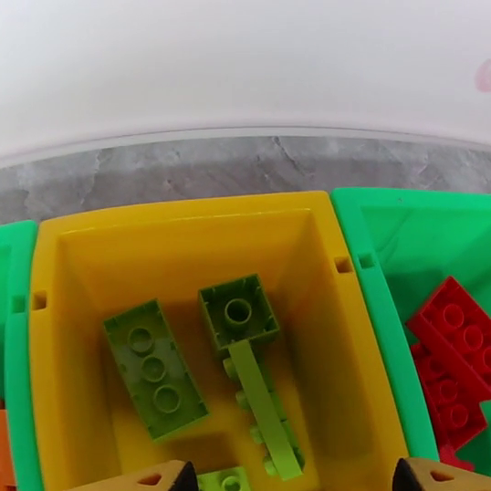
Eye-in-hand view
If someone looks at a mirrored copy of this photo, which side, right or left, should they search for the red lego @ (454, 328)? Left.
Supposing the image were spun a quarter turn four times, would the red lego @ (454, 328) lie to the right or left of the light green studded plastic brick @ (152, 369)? Right.
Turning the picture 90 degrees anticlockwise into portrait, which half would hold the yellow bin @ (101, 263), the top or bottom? Bottom.
